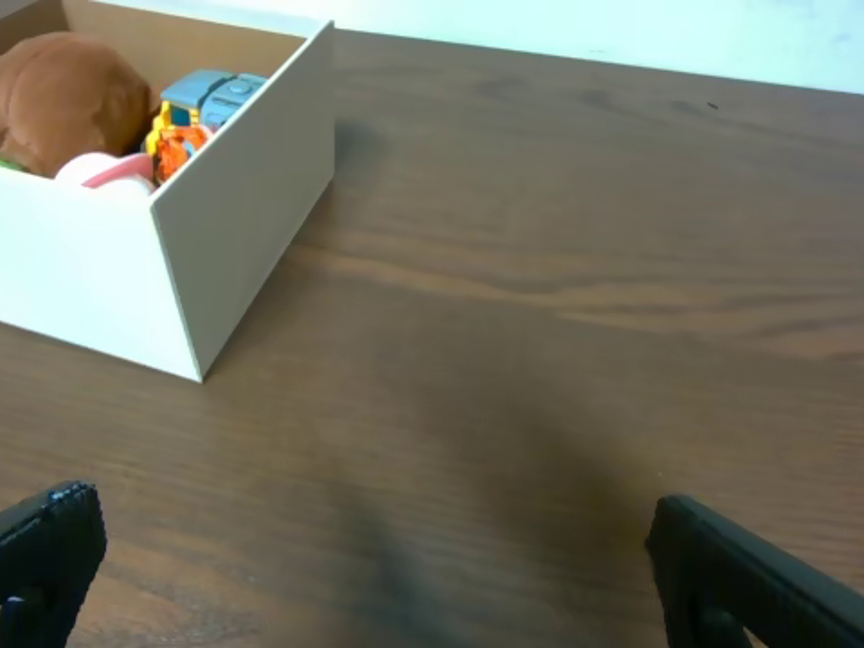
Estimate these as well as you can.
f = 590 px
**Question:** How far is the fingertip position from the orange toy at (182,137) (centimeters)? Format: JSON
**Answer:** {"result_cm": 27.3}

